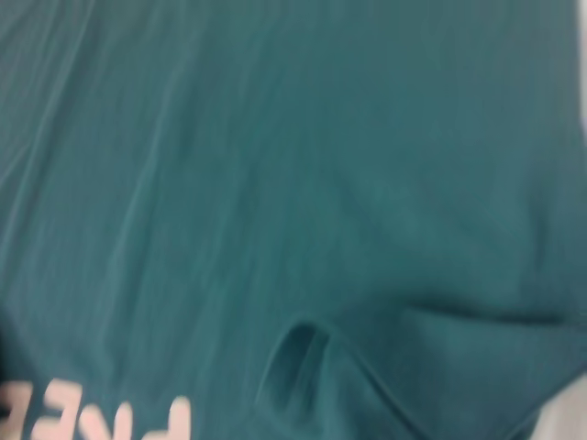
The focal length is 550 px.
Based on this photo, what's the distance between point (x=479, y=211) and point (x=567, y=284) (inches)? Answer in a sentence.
It's about 1.9 inches.
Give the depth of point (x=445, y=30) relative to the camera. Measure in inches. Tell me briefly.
Close to 11.6 inches.
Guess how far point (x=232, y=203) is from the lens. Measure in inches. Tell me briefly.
Around 12.3 inches.
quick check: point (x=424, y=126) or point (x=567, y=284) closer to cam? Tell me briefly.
Point (x=567, y=284), by the look of it.
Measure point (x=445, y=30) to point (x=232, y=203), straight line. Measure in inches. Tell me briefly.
~5.8 inches
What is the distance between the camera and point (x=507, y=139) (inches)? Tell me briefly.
10.1 inches.
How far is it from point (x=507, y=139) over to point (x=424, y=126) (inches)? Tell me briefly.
Approximately 1.6 inches.
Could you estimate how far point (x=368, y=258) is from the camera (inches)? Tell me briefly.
10.4 inches, roughly.
